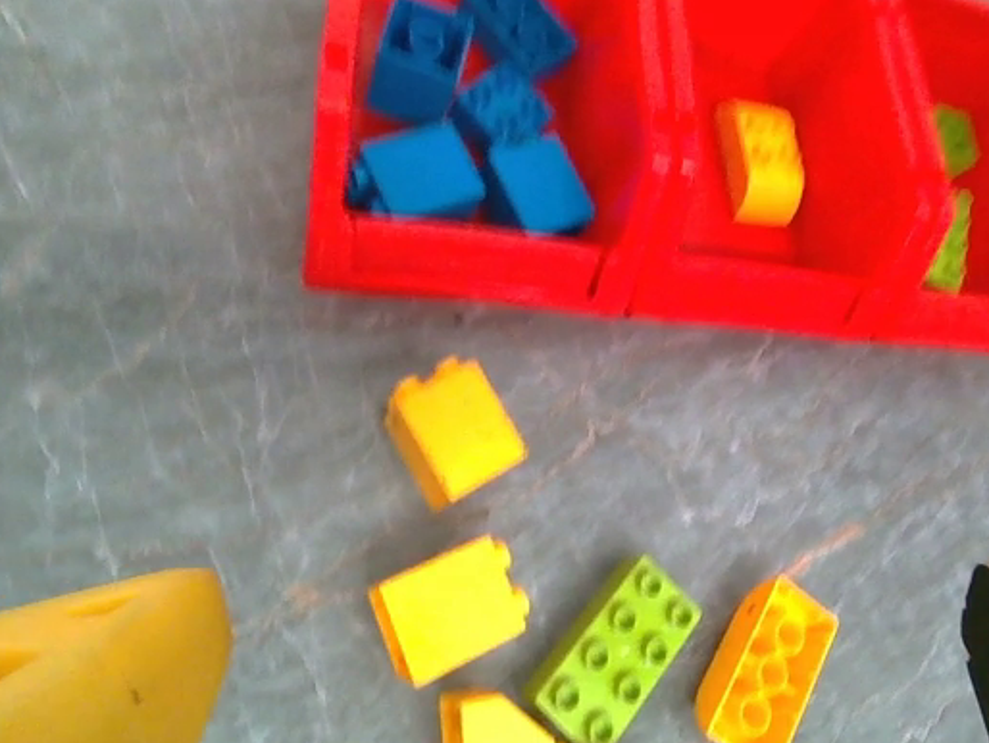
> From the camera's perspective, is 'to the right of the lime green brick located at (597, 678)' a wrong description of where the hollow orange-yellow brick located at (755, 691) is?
No
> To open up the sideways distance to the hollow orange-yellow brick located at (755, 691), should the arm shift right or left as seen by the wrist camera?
Left
